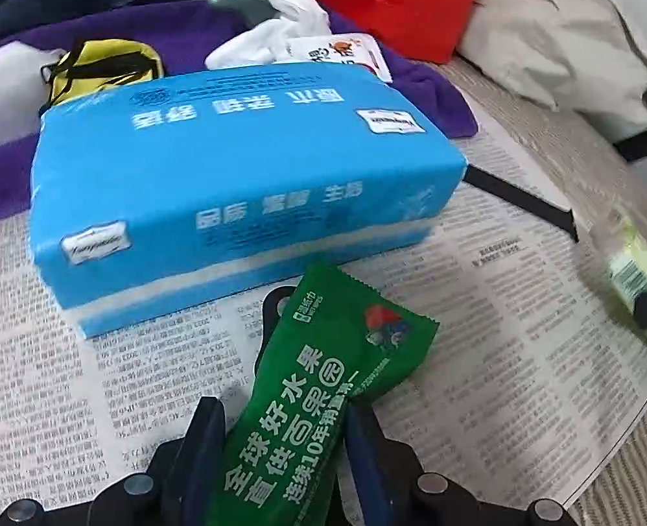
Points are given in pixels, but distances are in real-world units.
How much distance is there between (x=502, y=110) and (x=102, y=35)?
1.203ft

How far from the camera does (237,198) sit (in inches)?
4.40

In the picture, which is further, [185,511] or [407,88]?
[407,88]

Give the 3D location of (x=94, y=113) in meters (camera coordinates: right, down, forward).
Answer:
(-0.082, -0.058, 0.121)

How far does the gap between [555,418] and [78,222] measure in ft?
0.62

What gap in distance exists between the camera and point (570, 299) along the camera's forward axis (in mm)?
188

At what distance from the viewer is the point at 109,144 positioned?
0.364ft

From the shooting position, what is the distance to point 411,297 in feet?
0.55

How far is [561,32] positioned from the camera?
11.89 inches

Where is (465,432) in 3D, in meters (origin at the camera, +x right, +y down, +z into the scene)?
(0.054, 0.061, 0.131)

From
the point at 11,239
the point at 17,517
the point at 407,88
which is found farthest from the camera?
the point at 407,88

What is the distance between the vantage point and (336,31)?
0.969 ft

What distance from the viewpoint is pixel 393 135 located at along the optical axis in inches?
5.54

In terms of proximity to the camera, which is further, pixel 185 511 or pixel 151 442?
pixel 151 442

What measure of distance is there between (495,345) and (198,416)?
0.12m

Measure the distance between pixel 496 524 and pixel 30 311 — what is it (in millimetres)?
175

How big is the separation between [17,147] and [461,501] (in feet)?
0.70

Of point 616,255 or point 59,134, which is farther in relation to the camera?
point 616,255

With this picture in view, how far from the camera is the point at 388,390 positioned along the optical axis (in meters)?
0.13

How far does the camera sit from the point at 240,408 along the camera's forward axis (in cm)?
12.5

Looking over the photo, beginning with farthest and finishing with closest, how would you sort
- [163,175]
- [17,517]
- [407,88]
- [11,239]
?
[407,88] → [11,239] → [163,175] → [17,517]

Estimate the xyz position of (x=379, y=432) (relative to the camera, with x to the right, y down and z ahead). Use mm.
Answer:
(15, 44, 97)

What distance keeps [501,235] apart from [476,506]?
0.17 meters
